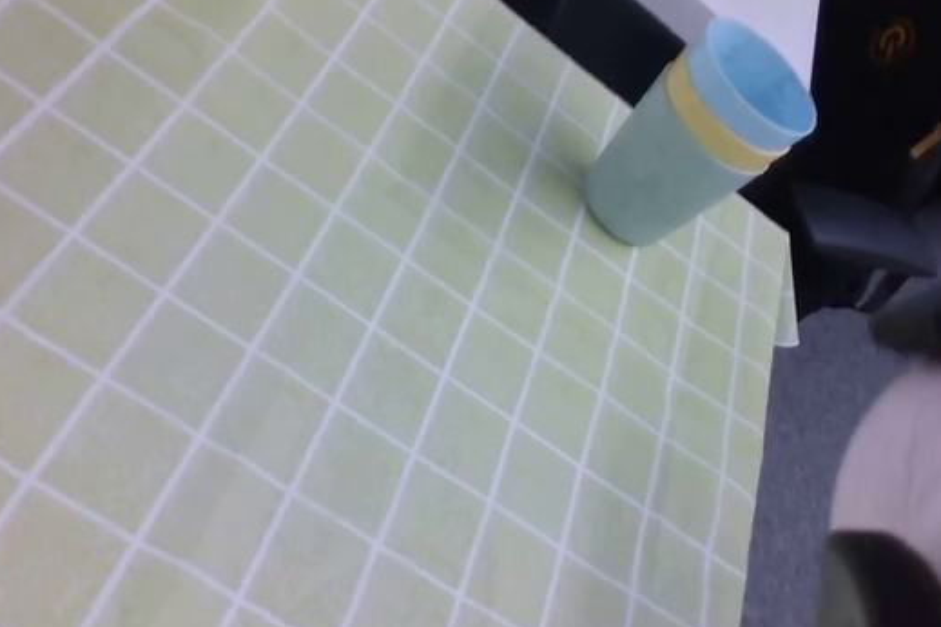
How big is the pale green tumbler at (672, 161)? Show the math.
True size ~ 12.3 cm
Edge pixels: (603, 228), (781, 57)
Size in pixels = sqrt((781 - 603)**2 + (228 - 57)**2) = 247 px
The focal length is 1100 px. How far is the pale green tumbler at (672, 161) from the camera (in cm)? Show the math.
Distance = focal length * true size / size in pixels = 1100 * 12.3 / 247 = 54.8 cm
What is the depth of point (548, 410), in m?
0.48
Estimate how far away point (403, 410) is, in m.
0.43
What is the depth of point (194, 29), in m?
0.49
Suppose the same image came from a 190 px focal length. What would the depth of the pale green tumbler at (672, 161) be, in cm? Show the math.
Distance = focal length * true size / size in pixels = 190 * 12.3 / 247 = 9.5 cm
